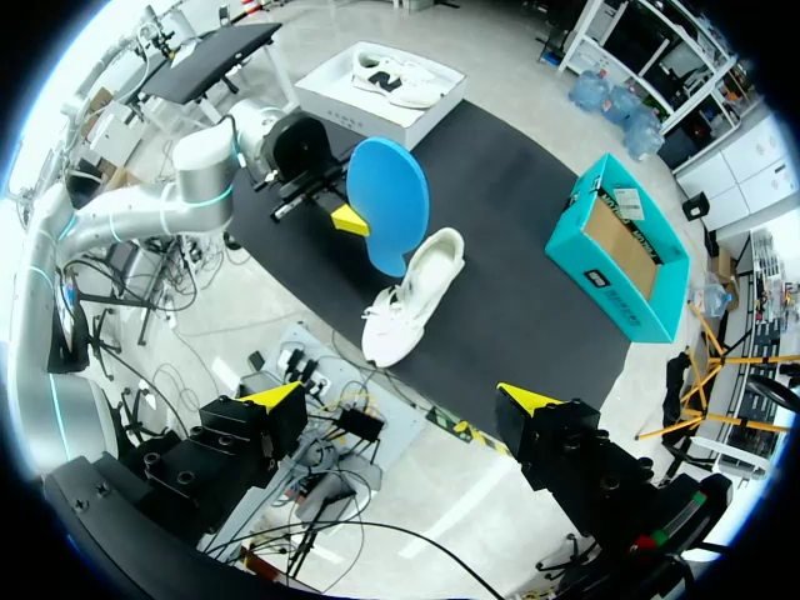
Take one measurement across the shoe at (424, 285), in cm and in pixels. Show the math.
True span ≈ 27.4 cm
Edges: (365, 358), (462, 240)
Apparent span = √((462 - 365)² + (358 - 240)²) = 153 px
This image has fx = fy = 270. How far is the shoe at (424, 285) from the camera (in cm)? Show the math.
Depth = focal length · true span / apparent span = 270 · 27.4 / 153 = 48.4 cm
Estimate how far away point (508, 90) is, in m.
1.503
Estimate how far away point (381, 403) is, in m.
1.139
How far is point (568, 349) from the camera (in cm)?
52.6
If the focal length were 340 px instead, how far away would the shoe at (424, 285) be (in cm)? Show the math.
Depth = focal length · true span / apparent span = 340 · 27.4 / 153 = 60.9 cm
